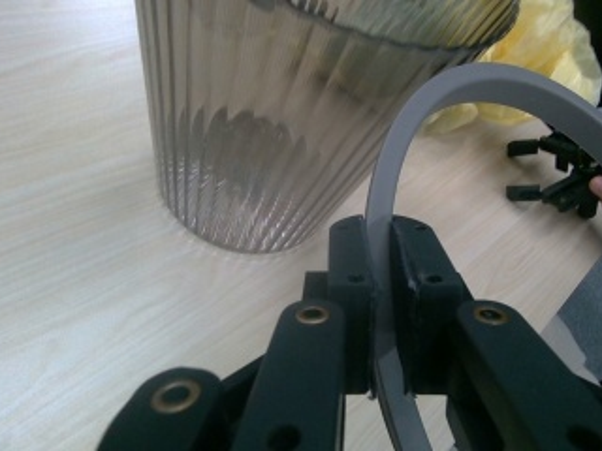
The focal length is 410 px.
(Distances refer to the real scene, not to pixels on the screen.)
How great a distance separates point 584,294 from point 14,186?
1760 millimetres

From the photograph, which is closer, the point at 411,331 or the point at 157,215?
the point at 411,331

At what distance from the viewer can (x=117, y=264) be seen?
33.6 centimetres

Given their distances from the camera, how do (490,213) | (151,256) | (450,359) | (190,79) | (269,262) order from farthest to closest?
1. (490,213)
2. (269,262)
3. (151,256)
4. (190,79)
5. (450,359)

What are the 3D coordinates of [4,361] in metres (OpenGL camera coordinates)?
(-0.195, -0.090, -0.288)

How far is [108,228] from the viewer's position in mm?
347

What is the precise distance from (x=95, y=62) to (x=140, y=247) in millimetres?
200

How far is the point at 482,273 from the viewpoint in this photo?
0.45 m

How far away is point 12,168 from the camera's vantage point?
34.6 cm

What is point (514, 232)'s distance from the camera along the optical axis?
492 mm

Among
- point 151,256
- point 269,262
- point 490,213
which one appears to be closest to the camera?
point 151,256

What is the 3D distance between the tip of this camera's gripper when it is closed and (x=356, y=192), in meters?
0.34

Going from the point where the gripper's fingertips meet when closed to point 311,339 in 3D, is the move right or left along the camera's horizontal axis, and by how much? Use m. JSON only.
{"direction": "left", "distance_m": 0.019}

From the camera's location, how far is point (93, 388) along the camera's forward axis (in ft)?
0.96

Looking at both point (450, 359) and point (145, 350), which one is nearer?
point (450, 359)

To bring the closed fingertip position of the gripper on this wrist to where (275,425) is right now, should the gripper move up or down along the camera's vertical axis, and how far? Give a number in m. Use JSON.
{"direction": "down", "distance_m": 0.017}

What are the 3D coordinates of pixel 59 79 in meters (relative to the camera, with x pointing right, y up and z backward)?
(-0.221, 0.134, -0.395)

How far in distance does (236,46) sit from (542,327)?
1.456 ft

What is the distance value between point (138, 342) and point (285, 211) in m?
0.15

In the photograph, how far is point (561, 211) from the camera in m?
0.47

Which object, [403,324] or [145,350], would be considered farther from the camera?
[145,350]

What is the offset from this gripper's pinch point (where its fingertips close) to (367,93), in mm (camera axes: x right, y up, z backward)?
(10, 67, -70)

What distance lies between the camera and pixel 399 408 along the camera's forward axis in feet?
0.29

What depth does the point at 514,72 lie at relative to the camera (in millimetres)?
163

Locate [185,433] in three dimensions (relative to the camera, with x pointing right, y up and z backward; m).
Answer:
(-0.014, -0.026, -0.052)

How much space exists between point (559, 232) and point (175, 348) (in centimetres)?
49.2

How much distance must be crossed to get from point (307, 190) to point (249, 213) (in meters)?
0.06
